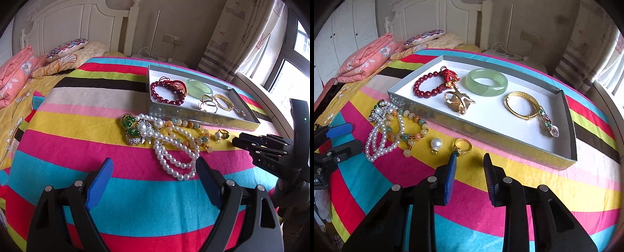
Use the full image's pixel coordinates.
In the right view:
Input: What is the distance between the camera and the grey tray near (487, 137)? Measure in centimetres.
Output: 12.8 cm.
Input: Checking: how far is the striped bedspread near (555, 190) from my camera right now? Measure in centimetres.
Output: 10.5 cm.
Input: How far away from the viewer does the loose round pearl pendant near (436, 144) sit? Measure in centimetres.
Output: 13.0 cm.
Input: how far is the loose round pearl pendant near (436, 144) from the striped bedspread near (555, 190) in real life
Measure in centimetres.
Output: 15.8 cm.
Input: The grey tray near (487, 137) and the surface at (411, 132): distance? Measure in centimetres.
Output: 10.2 cm.
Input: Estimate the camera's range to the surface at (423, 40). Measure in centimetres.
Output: 69.3 cm.
